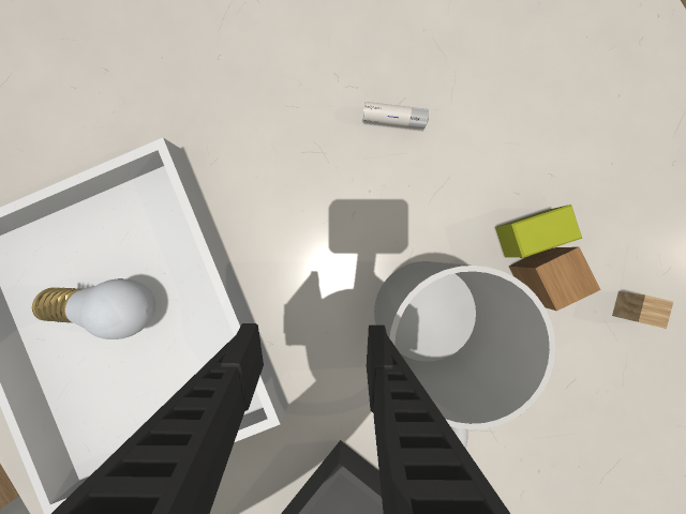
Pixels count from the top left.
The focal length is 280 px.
measured depth of the bulb near (100, 307) = 0.19 metres.
distance from camera to the surface at (386, 242) = 0.23 metres.
distance camera to the battery near (396, 115) = 0.22 metres.
the block near (556, 276) distance from viewpoint = 0.19 metres.
